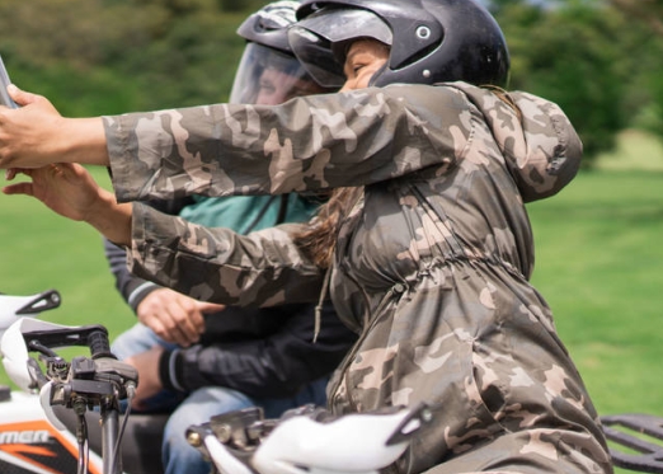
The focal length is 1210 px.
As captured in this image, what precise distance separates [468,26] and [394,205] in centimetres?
53

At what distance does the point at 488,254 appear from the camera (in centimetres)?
251

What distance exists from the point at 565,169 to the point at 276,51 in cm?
140

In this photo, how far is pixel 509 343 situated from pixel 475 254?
0.64ft

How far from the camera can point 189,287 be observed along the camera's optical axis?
2962mm

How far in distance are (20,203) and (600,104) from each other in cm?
2154

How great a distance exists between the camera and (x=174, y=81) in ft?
215

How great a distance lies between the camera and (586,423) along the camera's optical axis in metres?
2.48

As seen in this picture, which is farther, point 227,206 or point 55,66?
point 55,66

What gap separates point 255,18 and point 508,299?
177 cm

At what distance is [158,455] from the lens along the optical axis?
3.72 meters

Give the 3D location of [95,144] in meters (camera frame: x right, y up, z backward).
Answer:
(-0.44, 0.17, -2.24)

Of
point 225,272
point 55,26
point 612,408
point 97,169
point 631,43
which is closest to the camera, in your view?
point 225,272

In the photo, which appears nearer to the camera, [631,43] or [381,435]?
[381,435]

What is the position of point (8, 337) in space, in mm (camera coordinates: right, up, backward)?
(-693, -215, -2576)

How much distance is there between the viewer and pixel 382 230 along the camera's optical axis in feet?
8.36

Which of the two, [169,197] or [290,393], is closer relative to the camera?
[169,197]

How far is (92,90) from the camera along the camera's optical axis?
54.4 m

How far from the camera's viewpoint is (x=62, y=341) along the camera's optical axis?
272cm

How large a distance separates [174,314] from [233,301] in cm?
67

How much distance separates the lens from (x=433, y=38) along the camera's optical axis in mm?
2754

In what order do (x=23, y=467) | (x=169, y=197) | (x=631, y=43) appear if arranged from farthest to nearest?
(x=631, y=43)
(x=23, y=467)
(x=169, y=197)

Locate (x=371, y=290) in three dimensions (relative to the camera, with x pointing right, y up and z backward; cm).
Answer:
(9, -12, -261)
